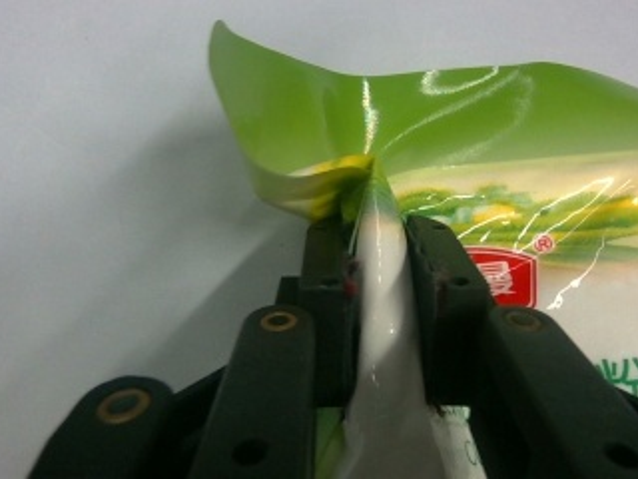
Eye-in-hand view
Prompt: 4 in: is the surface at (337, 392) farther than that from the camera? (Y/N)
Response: N

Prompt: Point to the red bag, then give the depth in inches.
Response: no red bag visible

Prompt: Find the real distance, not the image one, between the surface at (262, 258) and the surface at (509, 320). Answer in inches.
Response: about 2.8 in

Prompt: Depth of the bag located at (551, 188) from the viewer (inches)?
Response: about 3.7 in

